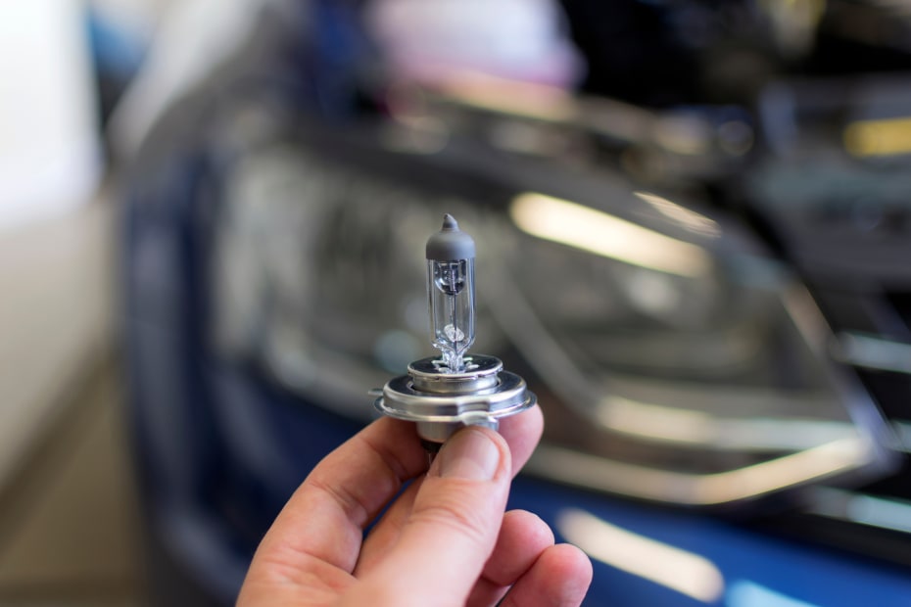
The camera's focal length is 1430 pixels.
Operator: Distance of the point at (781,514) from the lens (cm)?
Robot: 58.0 cm.
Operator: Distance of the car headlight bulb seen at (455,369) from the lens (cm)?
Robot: 39.6 cm.
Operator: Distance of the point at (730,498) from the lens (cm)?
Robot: 58.7 cm.
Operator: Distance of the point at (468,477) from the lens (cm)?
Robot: 39.7 cm.
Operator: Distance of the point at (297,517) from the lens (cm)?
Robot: 43.5 cm.
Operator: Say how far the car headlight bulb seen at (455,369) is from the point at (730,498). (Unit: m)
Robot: 0.229 m.
